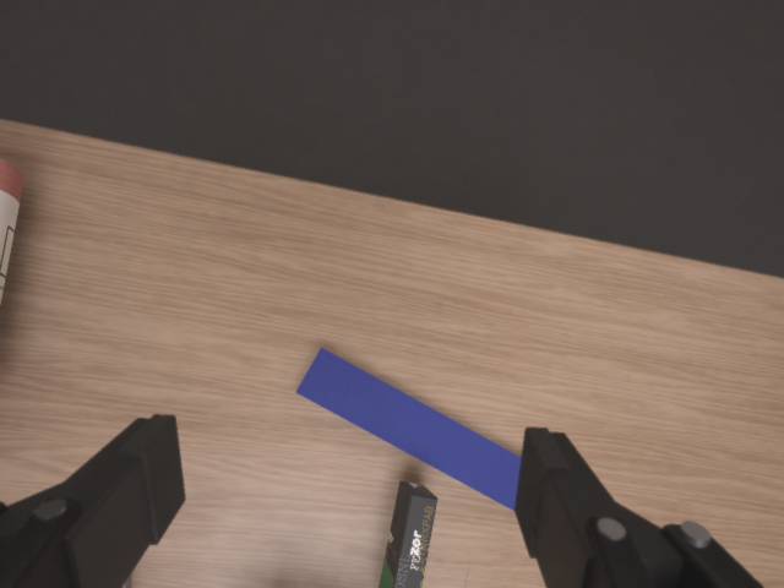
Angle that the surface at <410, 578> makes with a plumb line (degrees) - 90°
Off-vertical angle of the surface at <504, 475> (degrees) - 90°
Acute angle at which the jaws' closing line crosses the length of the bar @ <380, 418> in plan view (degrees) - 26°
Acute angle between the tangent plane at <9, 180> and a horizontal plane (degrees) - 86°
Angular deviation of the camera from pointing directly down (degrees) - 15°
